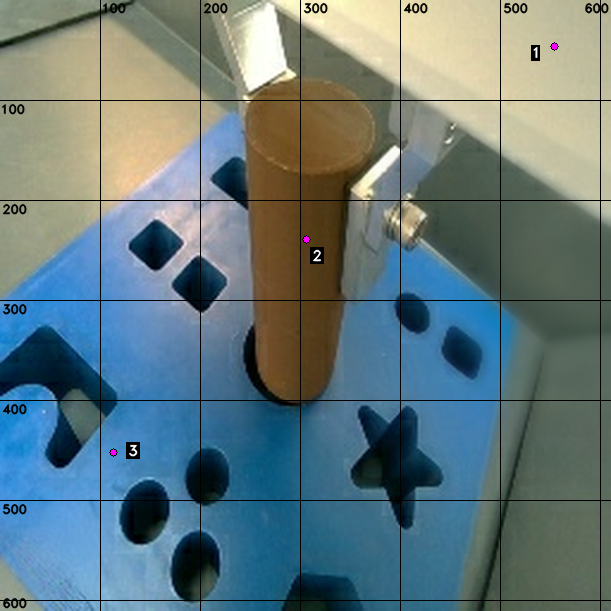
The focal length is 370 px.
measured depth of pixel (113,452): 157 mm
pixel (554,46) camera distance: 62 mm
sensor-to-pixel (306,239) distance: 117 mm
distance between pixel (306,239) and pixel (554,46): 70 mm
